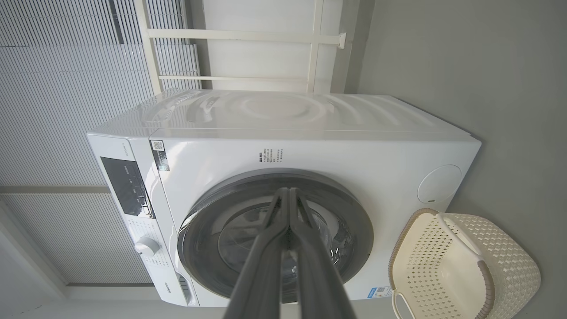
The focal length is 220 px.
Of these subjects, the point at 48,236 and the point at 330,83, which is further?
the point at 48,236

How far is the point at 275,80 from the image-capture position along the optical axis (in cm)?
129.3

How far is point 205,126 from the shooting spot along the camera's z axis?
443 millimetres

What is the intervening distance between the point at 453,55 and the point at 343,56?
670 mm

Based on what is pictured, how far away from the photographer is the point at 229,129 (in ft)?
1.419

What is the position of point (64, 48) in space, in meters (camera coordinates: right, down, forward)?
(-1.234, -0.730, 1.169)

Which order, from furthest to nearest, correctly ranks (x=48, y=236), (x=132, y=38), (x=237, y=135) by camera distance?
(x=48, y=236) → (x=132, y=38) → (x=237, y=135)

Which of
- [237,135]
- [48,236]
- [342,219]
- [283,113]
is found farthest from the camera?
[48,236]

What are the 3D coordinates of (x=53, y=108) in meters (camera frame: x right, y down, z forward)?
(-1.457, -0.443, 1.332)

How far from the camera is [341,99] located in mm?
752

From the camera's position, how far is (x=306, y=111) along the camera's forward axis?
0.589 m

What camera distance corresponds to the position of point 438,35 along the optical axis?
59.5cm

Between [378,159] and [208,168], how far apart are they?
348 millimetres

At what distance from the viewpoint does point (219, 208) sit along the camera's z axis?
17.73 inches

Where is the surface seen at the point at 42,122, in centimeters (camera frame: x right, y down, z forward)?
(-158.5, -36.5, 137.6)

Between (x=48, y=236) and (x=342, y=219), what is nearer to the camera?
(x=342, y=219)

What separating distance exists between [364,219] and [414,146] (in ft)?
0.608

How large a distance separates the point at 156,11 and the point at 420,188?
57.63 inches

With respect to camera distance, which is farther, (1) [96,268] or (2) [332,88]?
(1) [96,268]

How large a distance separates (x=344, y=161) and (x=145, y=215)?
1.499 ft

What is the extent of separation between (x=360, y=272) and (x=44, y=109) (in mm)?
2025

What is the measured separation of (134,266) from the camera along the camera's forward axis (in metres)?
2.168

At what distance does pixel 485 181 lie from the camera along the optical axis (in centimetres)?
46.8
